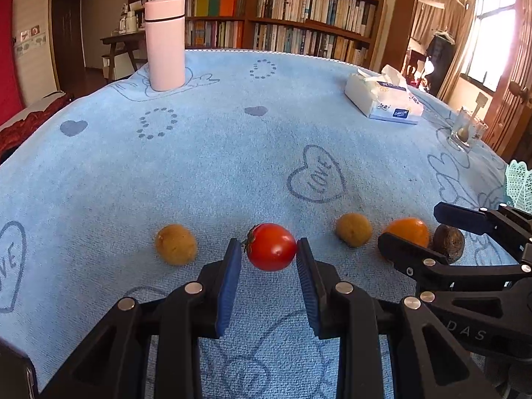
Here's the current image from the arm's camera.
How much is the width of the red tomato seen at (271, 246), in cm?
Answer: 2.6 centimetres.
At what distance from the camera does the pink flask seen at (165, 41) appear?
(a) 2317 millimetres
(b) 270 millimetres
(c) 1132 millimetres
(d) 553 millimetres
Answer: (b)
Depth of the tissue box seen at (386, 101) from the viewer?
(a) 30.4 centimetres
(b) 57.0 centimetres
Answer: (a)
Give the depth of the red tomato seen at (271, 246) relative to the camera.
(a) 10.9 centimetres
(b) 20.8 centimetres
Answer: (a)
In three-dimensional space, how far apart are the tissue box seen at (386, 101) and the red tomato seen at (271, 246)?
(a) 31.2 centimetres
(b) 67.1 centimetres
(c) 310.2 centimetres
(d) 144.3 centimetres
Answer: (a)
